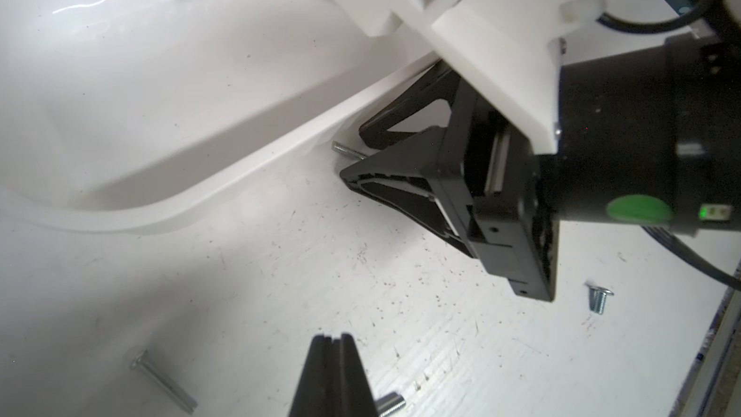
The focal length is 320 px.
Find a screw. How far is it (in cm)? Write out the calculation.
Pixel: (142, 362)
Edges: (136, 357), (197, 405)
Apparent size = √((197 − 136)² + (405 − 357)²) = 78 px
Physical size ≈ 3.3 cm
Distance from the camera = focal length × physical size ÷ apparent size = 320 × 3.3 ÷ 78 = 13.5 cm
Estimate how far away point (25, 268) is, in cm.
13.7
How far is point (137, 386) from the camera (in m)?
0.134
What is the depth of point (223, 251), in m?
0.161
